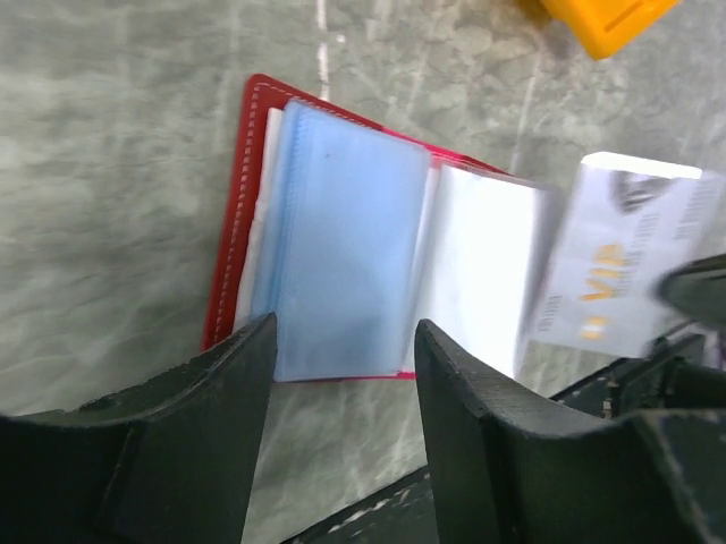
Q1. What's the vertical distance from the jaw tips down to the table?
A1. around 2.6 cm

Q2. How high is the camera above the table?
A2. around 14.5 cm

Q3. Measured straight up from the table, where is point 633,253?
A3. around 6.7 cm

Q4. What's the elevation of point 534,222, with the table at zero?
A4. around 3.0 cm

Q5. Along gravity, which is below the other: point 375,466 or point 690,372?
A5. point 375,466

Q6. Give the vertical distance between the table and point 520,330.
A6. around 3.5 cm

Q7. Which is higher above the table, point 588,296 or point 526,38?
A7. point 588,296

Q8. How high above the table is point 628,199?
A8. around 6.6 cm

